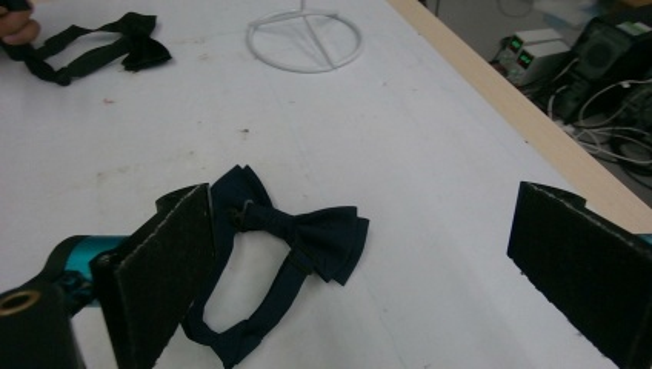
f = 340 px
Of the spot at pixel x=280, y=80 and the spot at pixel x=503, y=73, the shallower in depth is the spot at pixel x=280, y=80.
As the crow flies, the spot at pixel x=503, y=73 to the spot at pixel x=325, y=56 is 56.4 inches.
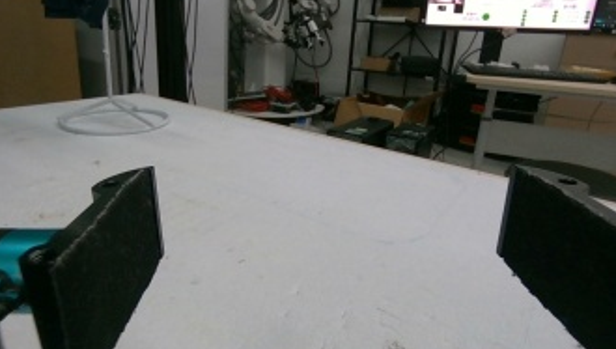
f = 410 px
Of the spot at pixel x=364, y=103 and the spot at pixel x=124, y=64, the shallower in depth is the spot at pixel x=124, y=64.
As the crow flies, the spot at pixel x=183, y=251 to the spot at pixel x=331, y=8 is 131.2 inches.
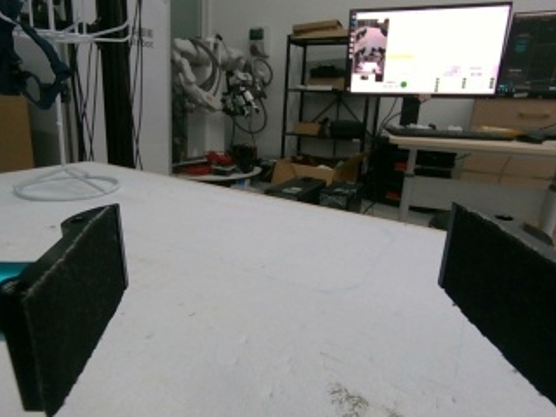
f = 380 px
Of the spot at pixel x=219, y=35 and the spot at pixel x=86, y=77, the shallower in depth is the spot at pixel x=86, y=77.
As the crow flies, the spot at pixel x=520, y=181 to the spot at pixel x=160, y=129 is 85.2 inches.
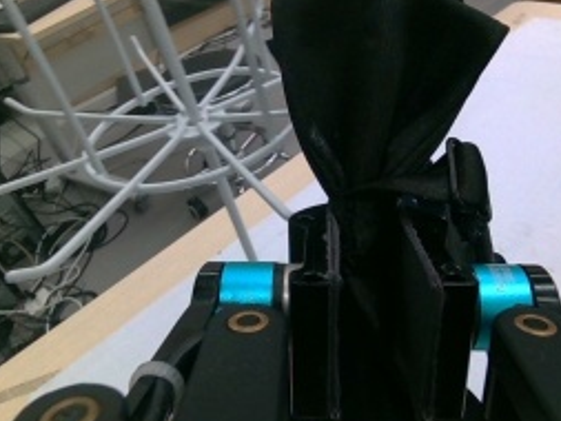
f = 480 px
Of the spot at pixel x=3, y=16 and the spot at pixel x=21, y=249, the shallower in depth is the spot at pixel x=3, y=16.
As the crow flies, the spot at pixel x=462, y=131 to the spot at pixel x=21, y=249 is 57.0 inches.
